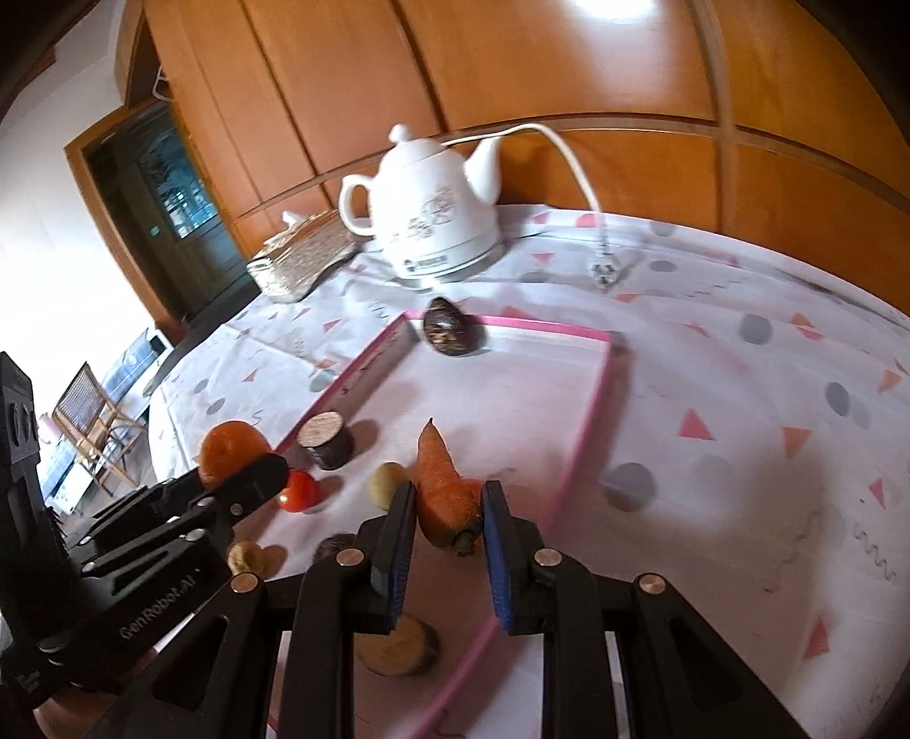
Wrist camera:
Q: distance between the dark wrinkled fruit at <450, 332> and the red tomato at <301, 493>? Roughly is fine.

0.16 meters

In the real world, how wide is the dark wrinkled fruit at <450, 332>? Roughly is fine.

0.05 meters

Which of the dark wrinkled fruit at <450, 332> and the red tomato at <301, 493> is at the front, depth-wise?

the red tomato

